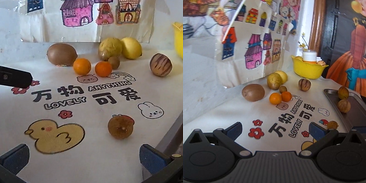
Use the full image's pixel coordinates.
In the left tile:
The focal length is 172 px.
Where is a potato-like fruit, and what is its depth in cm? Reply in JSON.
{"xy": [110, 48], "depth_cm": 36.4}
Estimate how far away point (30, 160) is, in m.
0.167
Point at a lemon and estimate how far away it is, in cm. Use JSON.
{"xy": [131, 48], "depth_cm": 38.9}
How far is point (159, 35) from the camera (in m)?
0.475
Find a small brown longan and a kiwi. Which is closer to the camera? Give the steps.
Small brown longan: pixel (120, 126), depth: about 18.6 cm
Kiwi: pixel (61, 54), depth: about 33.7 cm
Comparison: 18.6 < 33.7
Closer: small brown longan
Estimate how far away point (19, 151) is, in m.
0.102
